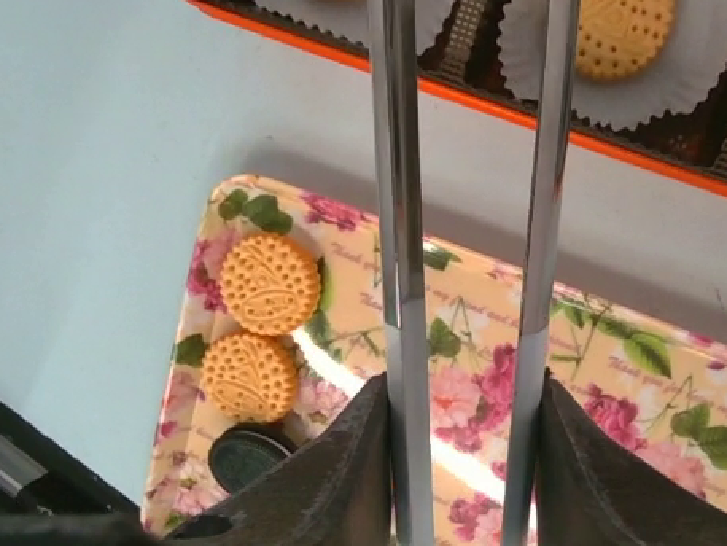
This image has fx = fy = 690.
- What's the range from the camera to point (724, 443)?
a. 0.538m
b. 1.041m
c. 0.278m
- c.
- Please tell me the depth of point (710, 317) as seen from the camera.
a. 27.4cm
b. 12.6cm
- a.
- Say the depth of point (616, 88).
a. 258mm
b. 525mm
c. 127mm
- a.
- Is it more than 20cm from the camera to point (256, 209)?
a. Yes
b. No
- a.
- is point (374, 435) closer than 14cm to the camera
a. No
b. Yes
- b.
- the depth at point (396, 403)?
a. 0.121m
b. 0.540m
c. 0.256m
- a.
